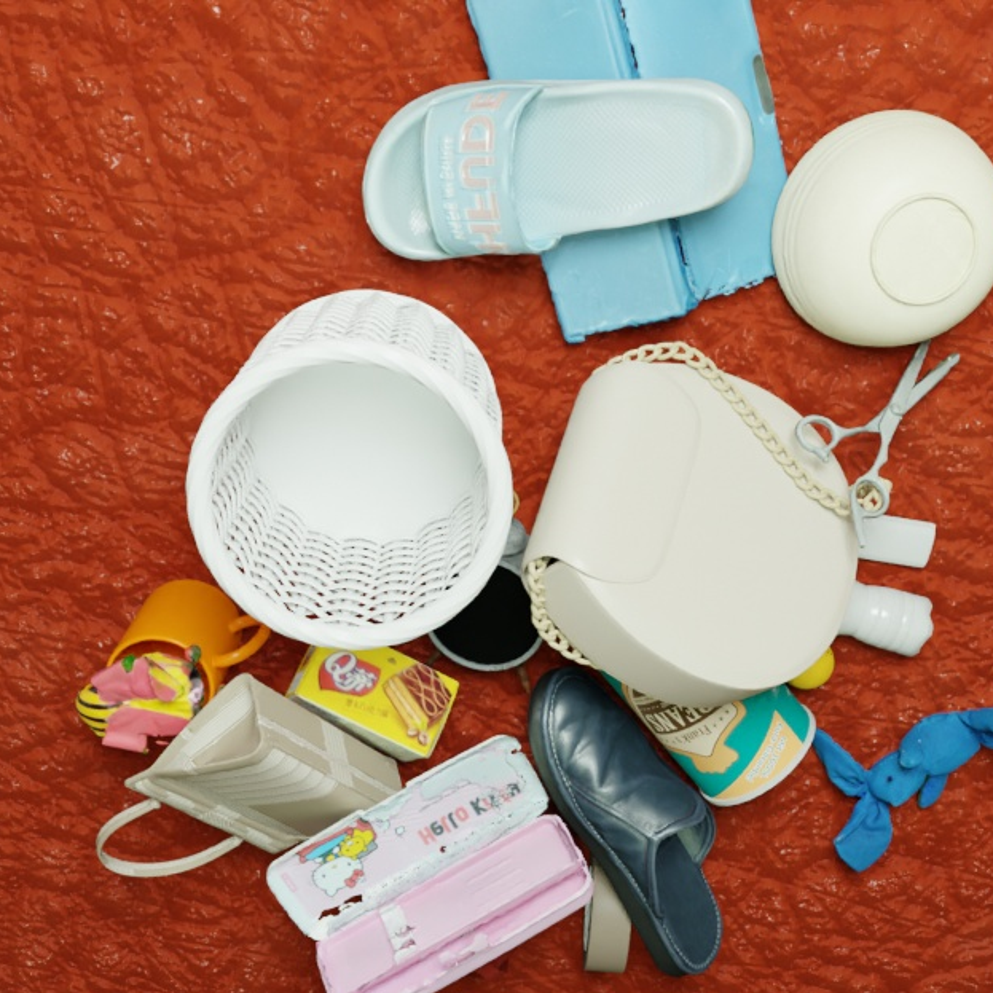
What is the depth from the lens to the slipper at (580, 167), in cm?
87.7
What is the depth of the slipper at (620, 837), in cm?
106.9
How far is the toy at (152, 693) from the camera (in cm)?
99.6
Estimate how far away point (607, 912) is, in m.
1.119
